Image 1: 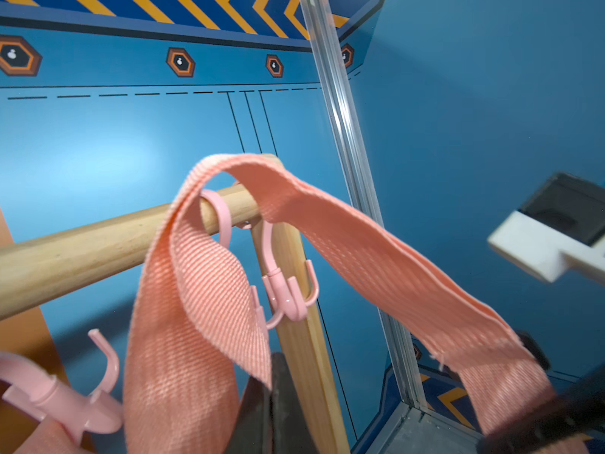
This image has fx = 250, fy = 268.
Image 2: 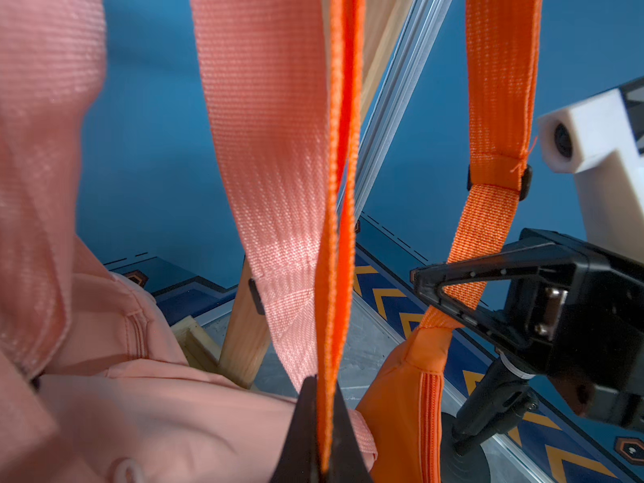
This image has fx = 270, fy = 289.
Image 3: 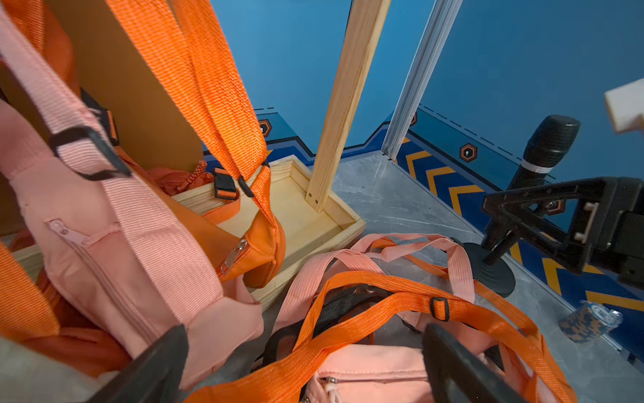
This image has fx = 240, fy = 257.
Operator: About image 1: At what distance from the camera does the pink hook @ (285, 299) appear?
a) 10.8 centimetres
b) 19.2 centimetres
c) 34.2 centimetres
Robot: b
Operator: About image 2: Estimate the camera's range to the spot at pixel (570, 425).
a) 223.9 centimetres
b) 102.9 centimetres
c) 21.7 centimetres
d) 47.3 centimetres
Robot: d
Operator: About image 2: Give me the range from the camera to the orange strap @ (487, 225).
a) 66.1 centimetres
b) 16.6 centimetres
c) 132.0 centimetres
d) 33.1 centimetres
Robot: b
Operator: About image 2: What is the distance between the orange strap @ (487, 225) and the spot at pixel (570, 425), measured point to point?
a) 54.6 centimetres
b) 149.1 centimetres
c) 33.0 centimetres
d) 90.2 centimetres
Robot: a
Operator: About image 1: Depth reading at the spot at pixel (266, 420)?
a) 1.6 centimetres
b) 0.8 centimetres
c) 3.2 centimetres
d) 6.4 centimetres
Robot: d
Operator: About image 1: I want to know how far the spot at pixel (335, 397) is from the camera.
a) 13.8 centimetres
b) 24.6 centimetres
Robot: b
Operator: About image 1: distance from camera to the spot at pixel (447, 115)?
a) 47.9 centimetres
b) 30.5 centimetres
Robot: a
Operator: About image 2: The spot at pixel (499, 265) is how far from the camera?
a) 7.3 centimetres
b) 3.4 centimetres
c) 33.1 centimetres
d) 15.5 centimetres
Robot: d
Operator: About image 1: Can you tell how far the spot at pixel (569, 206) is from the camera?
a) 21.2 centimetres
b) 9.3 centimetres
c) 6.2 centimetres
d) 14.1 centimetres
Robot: d
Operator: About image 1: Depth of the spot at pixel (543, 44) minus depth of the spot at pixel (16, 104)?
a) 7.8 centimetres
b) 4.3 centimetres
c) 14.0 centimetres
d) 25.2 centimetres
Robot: c
